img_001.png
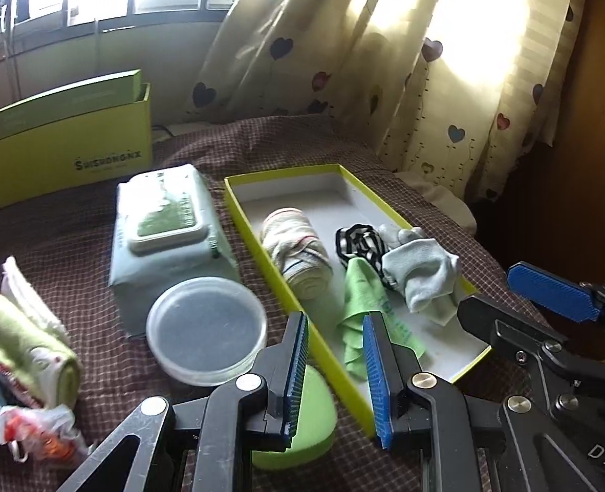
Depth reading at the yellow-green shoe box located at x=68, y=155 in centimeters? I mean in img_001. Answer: 30.9 cm from the camera.
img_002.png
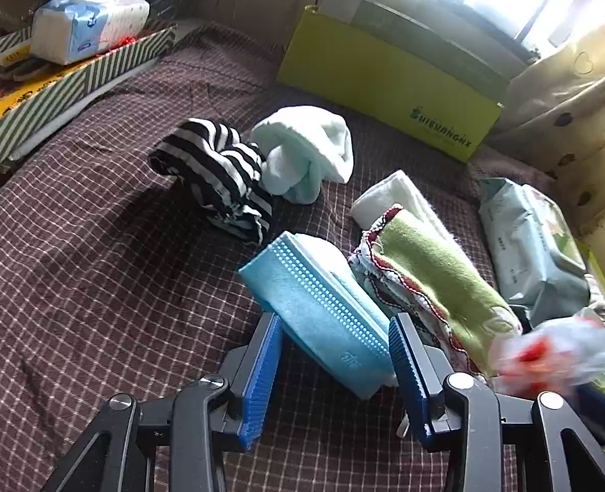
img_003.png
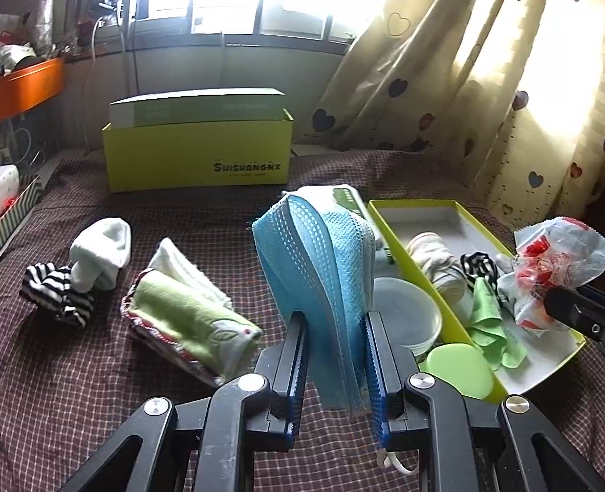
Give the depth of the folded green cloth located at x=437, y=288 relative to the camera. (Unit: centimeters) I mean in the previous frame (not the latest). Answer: It's 15.9 cm away.
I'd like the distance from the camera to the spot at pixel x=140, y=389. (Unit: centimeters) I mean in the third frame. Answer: I'd say 20.1 cm.
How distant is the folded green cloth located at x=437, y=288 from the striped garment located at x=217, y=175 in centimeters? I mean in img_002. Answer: Straight line: 12.8 cm.
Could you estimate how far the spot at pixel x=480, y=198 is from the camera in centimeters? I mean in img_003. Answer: That's 82.4 cm.
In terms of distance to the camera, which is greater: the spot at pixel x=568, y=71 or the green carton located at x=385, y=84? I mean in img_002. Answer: The spot at pixel x=568, y=71, by depth.
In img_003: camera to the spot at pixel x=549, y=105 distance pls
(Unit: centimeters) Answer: About 59.6 cm.
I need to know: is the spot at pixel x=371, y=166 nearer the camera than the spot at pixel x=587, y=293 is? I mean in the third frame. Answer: No
